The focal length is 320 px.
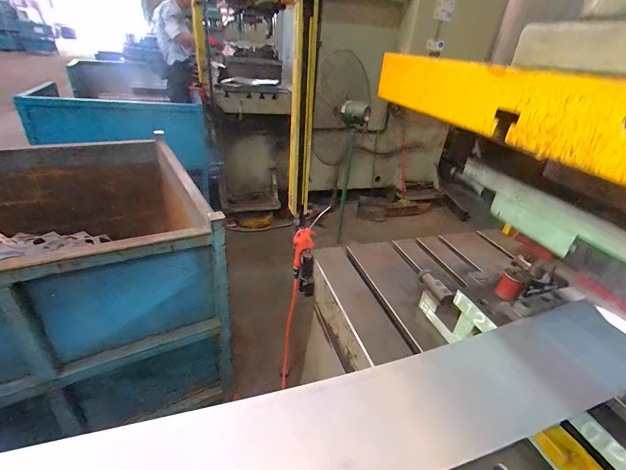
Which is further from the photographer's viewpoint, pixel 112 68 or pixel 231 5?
pixel 112 68

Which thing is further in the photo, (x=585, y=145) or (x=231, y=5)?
(x=231, y=5)

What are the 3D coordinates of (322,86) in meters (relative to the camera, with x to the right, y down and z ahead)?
(0.062, -0.965, 2.100)

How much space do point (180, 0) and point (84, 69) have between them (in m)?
0.968

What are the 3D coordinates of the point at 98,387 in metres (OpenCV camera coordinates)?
(-0.719, 0.510, 1.085)

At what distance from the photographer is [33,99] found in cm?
136.9

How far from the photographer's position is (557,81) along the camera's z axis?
376mm

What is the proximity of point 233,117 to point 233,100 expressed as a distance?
0.334ft

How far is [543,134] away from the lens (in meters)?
0.398

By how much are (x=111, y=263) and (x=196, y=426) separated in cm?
65.1

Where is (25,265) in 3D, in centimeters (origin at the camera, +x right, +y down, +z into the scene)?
(-69.5, 7.3, 78.0)

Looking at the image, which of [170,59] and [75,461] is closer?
[75,461]

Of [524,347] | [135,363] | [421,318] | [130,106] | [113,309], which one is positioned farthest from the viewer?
[130,106]

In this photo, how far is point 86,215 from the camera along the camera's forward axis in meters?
1.457

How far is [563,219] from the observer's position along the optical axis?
1.639 feet

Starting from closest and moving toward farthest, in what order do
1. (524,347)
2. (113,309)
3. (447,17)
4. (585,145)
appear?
(585,145), (524,347), (113,309), (447,17)

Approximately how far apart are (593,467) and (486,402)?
20.5 cm

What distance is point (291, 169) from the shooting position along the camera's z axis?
96.8 cm

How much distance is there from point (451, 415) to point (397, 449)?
9.3 centimetres

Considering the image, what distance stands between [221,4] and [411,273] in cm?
179.3

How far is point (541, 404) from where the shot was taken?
451 mm

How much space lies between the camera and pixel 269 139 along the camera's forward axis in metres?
2.332

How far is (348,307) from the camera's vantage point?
0.838 meters
